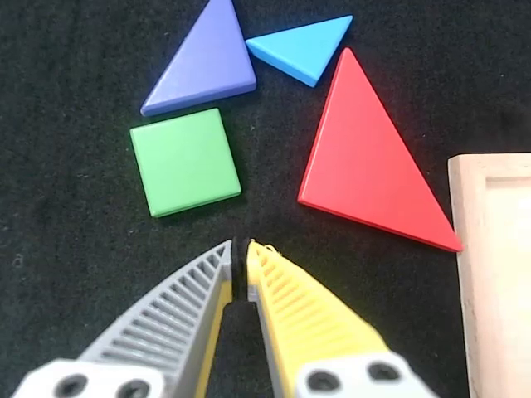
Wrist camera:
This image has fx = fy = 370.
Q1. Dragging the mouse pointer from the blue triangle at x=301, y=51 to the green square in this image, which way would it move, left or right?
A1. left

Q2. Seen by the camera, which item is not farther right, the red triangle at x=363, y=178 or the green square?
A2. the green square

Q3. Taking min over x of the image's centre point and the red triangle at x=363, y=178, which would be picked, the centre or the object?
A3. the centre

